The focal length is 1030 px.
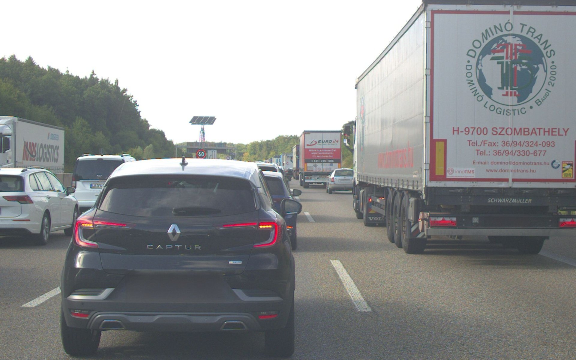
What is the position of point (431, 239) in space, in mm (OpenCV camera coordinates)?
(2453, 1052, 17282)

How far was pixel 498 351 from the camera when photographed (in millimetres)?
8597

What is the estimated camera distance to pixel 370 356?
8201 millimetres

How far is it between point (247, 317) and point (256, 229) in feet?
2.09

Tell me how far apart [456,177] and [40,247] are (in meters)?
8.05

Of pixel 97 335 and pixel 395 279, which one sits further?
pixel 395 279

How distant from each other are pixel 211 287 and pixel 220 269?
0.81 ft

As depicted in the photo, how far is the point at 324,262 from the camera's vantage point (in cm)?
1643

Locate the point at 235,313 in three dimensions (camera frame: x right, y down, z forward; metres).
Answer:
(-0.36, 0.96, 7.26)

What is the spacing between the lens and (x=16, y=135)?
5765 cm

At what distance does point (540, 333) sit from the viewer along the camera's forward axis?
955 cm

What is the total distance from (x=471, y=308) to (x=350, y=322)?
6.12 feet

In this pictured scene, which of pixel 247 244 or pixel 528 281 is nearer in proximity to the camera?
pixel 247 244

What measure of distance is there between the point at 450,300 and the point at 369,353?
3825 mm

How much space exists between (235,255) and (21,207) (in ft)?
39.1

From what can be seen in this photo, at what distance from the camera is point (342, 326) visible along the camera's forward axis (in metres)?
9.76

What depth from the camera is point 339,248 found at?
1923cm

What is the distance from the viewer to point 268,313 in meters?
7.32

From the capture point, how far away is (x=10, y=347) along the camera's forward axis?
8465 millimetres

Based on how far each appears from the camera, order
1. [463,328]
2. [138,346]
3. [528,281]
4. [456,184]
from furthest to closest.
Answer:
[456,184] > [528,281] > [463,328] > [138,346]

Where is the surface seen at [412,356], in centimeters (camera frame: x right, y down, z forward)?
(102, 144, 828)

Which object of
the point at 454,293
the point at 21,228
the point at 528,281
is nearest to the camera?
the point at 454,293
